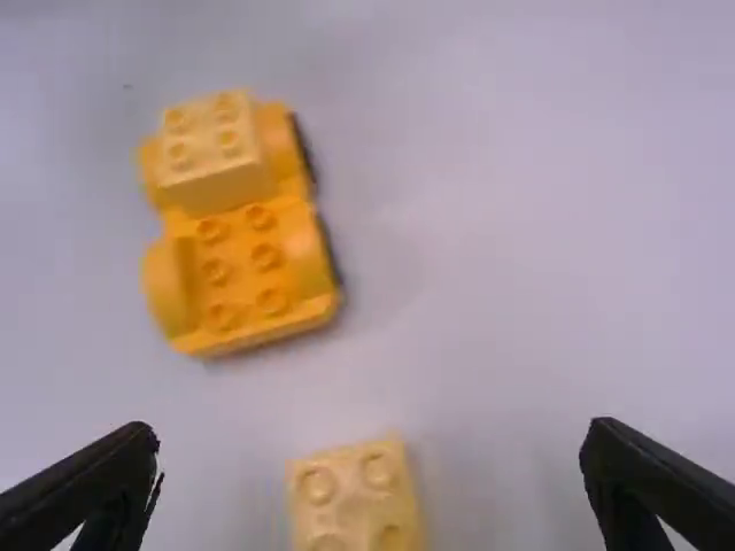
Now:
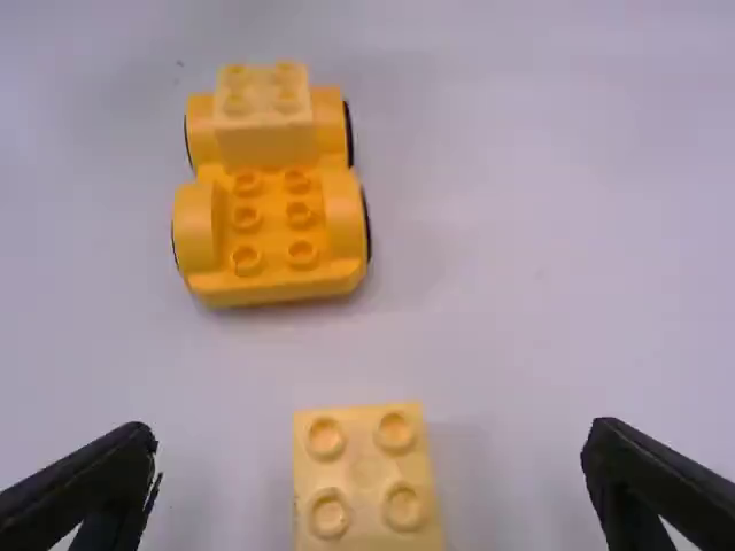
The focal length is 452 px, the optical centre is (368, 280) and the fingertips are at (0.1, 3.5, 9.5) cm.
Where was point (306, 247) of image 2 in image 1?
[272, 294]
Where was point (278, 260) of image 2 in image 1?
[249, 310]
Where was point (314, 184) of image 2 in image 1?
[274, 219]
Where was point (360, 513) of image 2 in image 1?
[352, 547]
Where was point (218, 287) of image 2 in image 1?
[197, 346]
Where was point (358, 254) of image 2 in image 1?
[327, 289]
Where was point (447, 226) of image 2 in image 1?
[421, 225]
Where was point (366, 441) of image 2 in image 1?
[353, 483]
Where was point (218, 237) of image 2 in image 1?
[188, 298]
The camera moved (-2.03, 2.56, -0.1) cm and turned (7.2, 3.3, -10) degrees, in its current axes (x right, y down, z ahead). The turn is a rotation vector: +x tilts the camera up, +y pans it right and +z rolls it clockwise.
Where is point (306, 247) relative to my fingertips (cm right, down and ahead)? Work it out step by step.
Match in image 1: (272, 294)
Lens distortion: small
Corrected for the turn = (272, 294) rotated by (-7.2, -3.3, 10) degrees = (237, 332)
Parallax in y = 332 - 247 = 85 px
Pixels from centre = 332 - 280 = 52 px
Depth = (focal length * move down - pixels from centre * move ahead) / parallax = (452 * 2.56 - 52 * (-0.1)) / 85 = (1157.12 - (-5.2)) / 85 = 1162.32 / 85 = 13.7 cm
Right of the camera = (x - centre x) * depth / focal length = (306 - 368) * 13.7 / 452 = -1.9 cm
Down from the camera = (y - centre y) * depth / focal length = (247 - 280) * 13.7 / 452 = -1.0 cm
Offset = (right, down, depth) - fingertips = (-1.9, -1.0, 13.7) - (0.1, 3.5, 9.5) = (-2.0, -4.5, 4.2) cm
Would the fingertips close on that exact spot? no
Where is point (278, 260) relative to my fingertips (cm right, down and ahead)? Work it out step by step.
Match in image 1: (249, 310)
Lens distortion: small
Corrected for the turn = (249, 310) rotated by (-7.2, -3.3, 10) degrees = (210, 344)
Parallax in y = 344 - 260 = 84 px
Pixels from centre = 344 - 280 = 64 px
Depth = (focal length * move down - pixels from centre * move ahead) / parallax = (452 * 2.56 - 64 * (-0.1)) / 84 = (1157.12 - (-6.4)) / 84 = 1163.52 / 84 = 13.9 cm
Right of the camera = (x - centre x) * depth / focal length = (278 - 368) * 13.9 / 452 = -2.8 cm
Down from the camera = (y - centre y) * depth / focal length = (260 - 280) * 13.9 / 452 = -0.6 cm
Offset = (right, down, depth) - fingertips = (-2.8, -0.6, 13.9) - (0.1, 3.5, 9.5) = (-2.9, -4.1, 4.4) cm
Would the fingertips close on that exact spot? no
